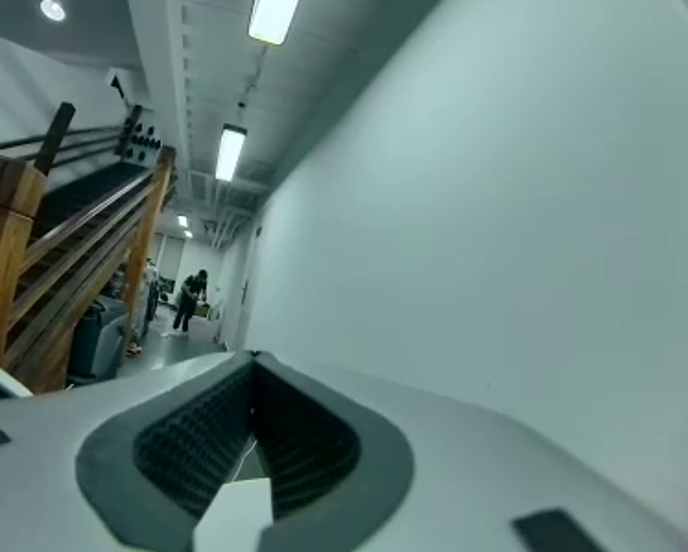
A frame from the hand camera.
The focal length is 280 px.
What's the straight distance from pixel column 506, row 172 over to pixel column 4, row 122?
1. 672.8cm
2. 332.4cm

2

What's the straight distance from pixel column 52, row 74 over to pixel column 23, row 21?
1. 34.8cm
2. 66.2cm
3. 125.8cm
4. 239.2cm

3

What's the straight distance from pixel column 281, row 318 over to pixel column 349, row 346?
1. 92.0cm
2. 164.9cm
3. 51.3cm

1

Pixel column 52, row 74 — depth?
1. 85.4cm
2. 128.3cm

2

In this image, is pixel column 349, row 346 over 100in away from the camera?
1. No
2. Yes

1

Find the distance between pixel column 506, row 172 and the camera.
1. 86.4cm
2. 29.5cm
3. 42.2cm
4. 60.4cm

4

